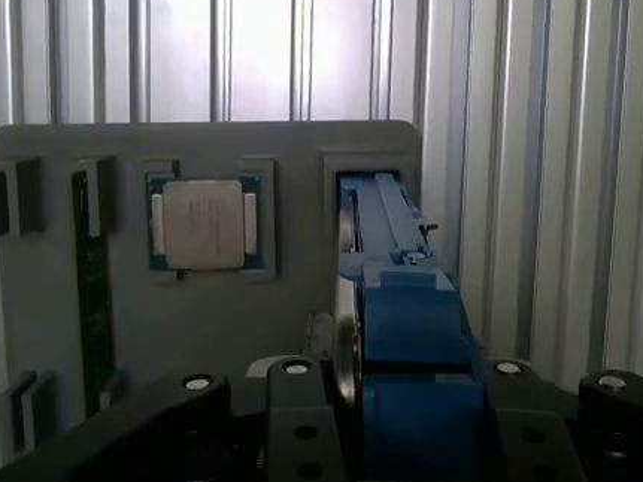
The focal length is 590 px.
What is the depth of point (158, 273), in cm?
27.6
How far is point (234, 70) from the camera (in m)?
0.28
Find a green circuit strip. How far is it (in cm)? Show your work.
Position in the image: (96, 324)
Opposite edges: (86, 174), (100, 395)
Size in the image = √((100 - 86)² + (395 - 174)²) = 221 px
Physical size ≈ 10.5 cm
Depth = focal length · physical size / size in the image = 590 · 10.5 / 221 = 28.0 cm
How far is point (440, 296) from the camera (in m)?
0.12
